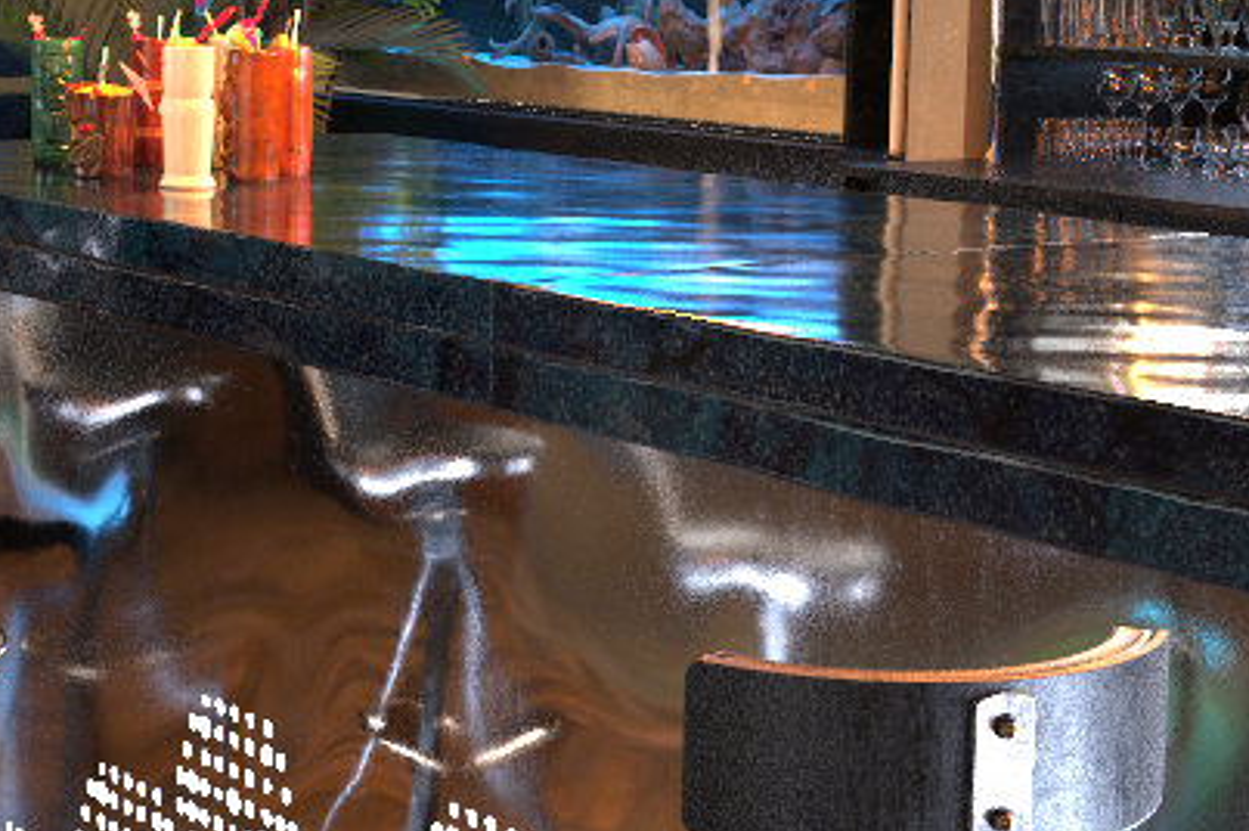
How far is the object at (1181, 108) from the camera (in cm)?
639.0
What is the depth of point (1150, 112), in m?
6.255
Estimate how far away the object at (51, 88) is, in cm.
430.4
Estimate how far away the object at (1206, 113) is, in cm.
629.4
